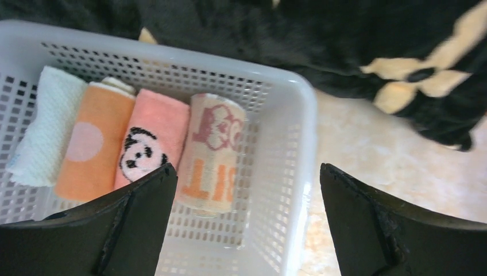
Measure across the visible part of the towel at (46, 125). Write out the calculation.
Actual size ≈ 12.6 cm
Edge pixels: (27, 184), (65, 72)
Apparent size = √((65 - 27)² + (184 - 72)²) = 118 px
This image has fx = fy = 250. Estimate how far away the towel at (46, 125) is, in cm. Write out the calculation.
Distance = focal length · actual size / apparent size = 250 · 12.6 / 118 = 26.7 cm
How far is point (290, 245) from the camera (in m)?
0.249
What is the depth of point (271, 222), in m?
0.288
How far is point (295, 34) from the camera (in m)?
0.237
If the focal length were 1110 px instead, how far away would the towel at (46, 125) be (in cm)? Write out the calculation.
Distance = focal length · actual size / apparent size = 1110 · 12.6 / 118 = 118.5 cm
